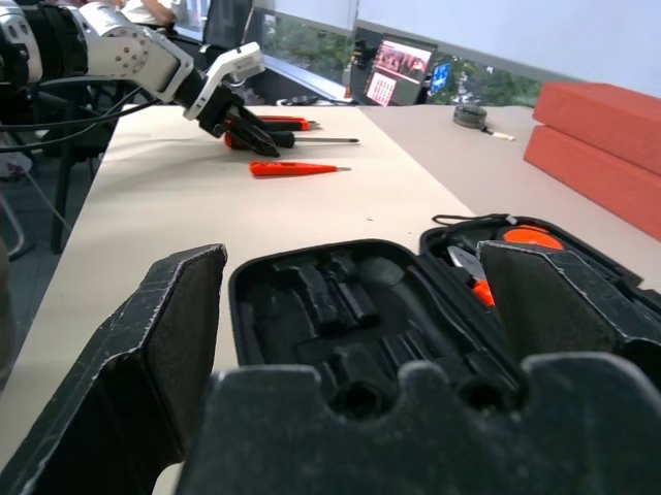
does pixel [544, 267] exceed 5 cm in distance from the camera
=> Yes
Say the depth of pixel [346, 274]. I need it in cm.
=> Roughly 29.5 cm.
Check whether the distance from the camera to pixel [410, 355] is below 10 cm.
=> No
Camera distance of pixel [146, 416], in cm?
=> 6.0 cm, roughly.
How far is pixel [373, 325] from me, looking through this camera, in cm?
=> Around 27.1 cm.
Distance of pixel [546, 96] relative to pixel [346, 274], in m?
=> Around 0.411 m.
